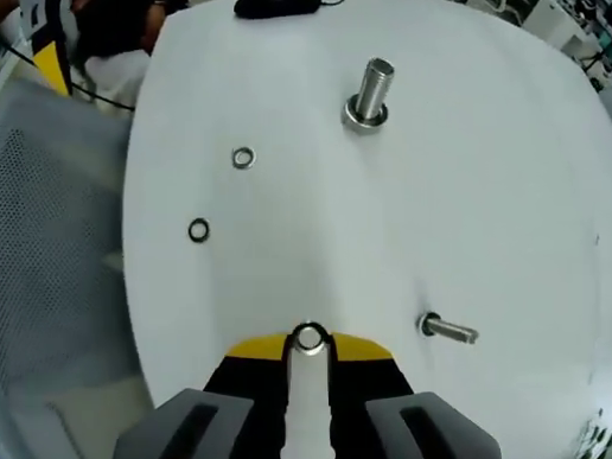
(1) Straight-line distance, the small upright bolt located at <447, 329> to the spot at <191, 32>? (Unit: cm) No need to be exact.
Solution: 41 centimetres
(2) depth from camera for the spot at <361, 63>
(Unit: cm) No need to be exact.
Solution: 21 centimetres
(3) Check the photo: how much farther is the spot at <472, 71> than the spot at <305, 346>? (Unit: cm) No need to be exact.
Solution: 9 centimetres
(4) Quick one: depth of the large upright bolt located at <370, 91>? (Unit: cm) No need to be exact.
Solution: 15 centimetres
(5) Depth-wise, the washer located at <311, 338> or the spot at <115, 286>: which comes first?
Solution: the washer located at <311, 338>
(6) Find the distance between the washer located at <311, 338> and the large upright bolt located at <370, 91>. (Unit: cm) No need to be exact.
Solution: 16 centimetres
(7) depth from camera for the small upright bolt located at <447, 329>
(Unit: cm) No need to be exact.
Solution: 13 centimetres
